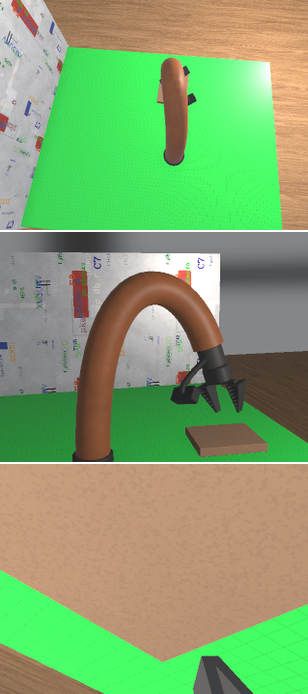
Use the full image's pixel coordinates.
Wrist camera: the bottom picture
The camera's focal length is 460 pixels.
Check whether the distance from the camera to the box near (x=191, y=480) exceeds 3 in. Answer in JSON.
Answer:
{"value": true}
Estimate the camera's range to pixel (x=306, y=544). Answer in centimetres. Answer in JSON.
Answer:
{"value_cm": 16.4}
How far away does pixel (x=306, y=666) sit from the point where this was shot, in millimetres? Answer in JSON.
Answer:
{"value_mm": 265}
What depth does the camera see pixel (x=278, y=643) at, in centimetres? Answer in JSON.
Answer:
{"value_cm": 25.2}
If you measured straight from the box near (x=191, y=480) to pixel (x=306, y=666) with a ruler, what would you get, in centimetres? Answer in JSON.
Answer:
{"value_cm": 15.7}
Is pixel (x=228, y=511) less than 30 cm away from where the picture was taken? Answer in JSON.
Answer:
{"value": true}
